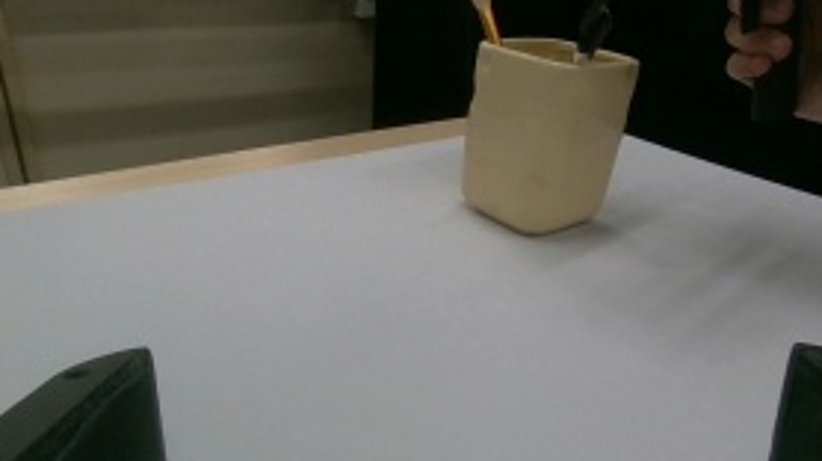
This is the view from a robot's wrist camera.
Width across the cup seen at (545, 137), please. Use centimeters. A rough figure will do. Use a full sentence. The cup seen at (545, 137) is roughly 10 cm across.
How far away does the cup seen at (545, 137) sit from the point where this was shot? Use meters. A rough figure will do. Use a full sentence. The estimated depth of the cup seen at (545, 137) from the camera is 0.39 m.
